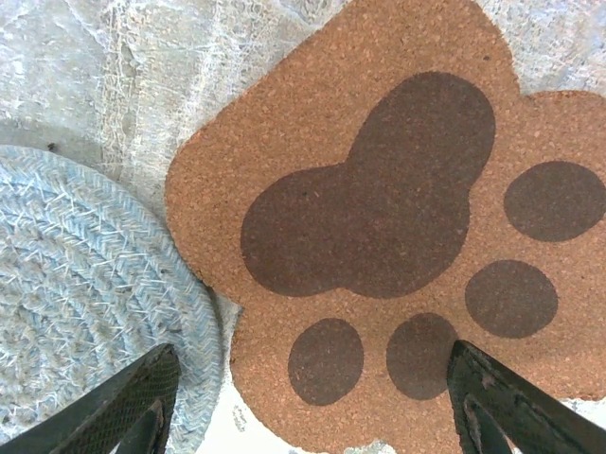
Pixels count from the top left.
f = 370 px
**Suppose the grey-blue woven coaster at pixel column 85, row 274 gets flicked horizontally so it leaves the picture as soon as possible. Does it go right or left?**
left

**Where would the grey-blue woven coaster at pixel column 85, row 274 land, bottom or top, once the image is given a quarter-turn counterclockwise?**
bottom

